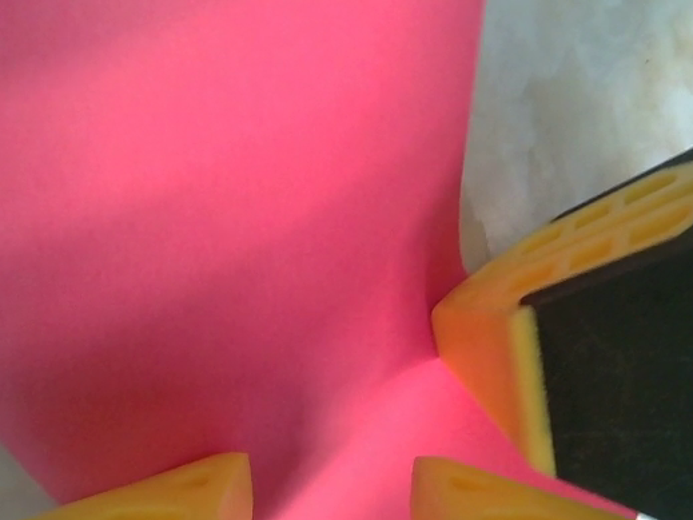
- What is the distance between the camera and the pink sheet @ [176, 203]? Tell me briefly.
- Somewhere near 0.087 m.
- What's the z-distance of the spot at pixel [544, 179] from the camera? Answer in a sentence.
- The spot at pixel [544, 179] sits about 0.151 m away.
- what is distance of the spot at pixel [581, 296] to the camera
Answer in a sentence.
- It's 0.074 m away.
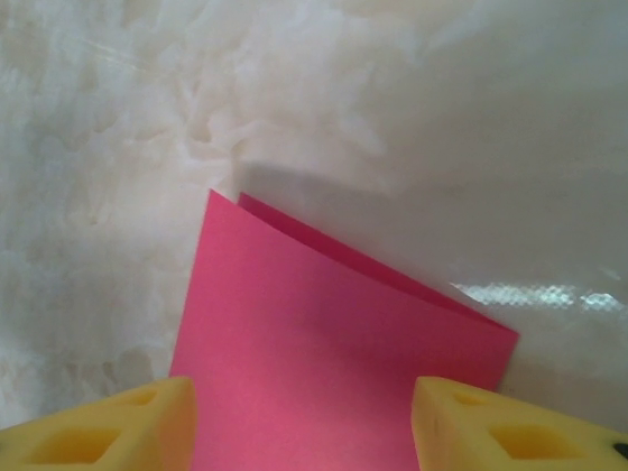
- What is the distance between the camera and the sheet @ [325, 350]? Tell me briefly.
- Somewhere near 0.123 m.
- What's the z-distance of the spot at pixel [403, 251] from the camera? Answer in a sentence.
- The spot at pixel [403, 251] sits about 0.113 m away.
- what is distance of the spot at pixel [434, 450] to the camera
Answer in a sentence.
- It's 0.080 m away.
